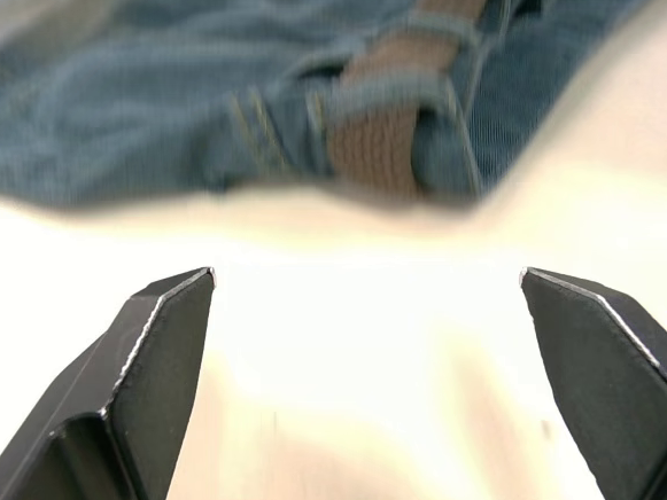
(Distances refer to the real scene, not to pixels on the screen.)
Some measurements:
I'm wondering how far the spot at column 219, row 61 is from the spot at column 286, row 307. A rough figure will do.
0.17 m.
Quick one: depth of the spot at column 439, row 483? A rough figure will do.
0.11 m.
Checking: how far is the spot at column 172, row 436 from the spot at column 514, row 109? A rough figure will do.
0.18 m.
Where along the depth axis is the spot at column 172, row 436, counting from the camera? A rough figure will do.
0.07 m.
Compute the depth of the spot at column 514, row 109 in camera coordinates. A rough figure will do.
0.19 m.
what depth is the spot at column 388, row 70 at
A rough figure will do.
0.16 m.
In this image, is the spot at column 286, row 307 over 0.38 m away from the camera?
Nope.
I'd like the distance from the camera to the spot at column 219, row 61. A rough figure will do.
0.25 m.
